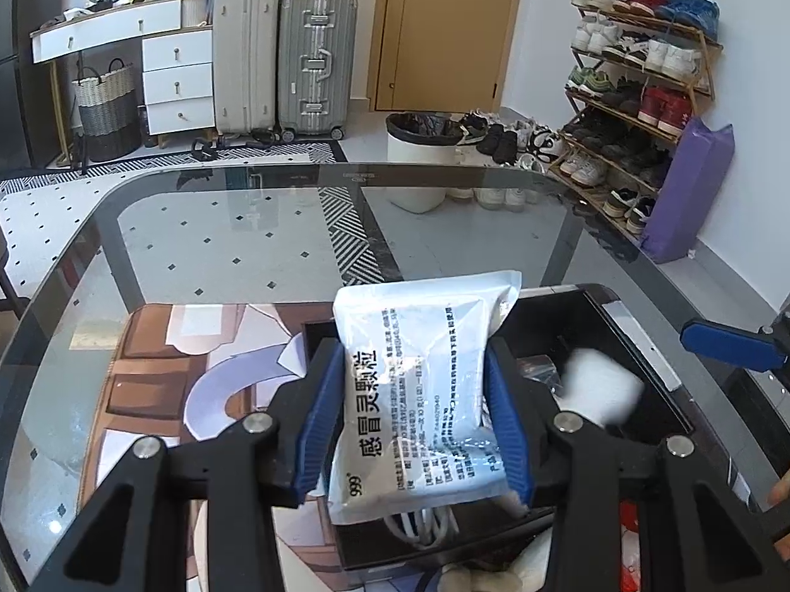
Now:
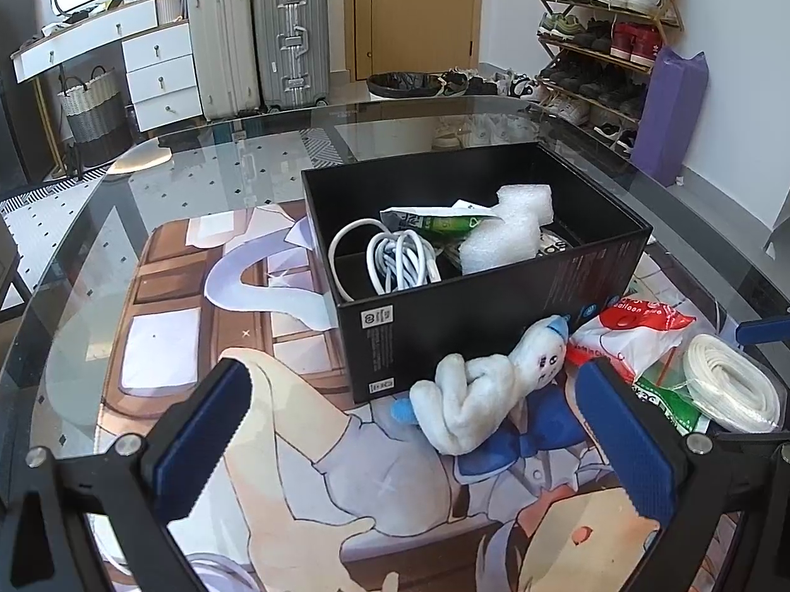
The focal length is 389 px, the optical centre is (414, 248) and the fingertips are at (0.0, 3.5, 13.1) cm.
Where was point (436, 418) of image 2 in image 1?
out of view
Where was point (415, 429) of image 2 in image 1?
out of view
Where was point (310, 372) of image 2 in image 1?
[301, 545]
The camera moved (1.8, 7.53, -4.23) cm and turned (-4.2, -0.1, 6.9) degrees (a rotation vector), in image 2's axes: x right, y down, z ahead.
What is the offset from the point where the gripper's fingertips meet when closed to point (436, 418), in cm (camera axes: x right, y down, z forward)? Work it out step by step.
In image 1: out of view, so can't triangulate
Depth ~ 15.2 cm
Right of the camera ~ 0.9 cm
Down from the camera ~ 7.1 cm
Offset = (right, down, depth) - fingertips = (0.9, 7.1, 15.2) - (0.0, 3.5, 13.1) = (0.9, 3.6, 2.1) cm
Between the fingers? no
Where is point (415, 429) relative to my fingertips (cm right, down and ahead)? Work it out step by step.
In image 1: out of view, so can't triangulate
Depth ~ 17.6 cm
Right of the camera ~ 0.0 cm
Down from the camera ~ 8.9 cm
Offset = (right, down, depth) - fingertips = (0.0, 8.9, 17.6) - (0.0, 3.5, 13.1) = (0.0, 5.4, 4.5) cm
Between the fingers? no
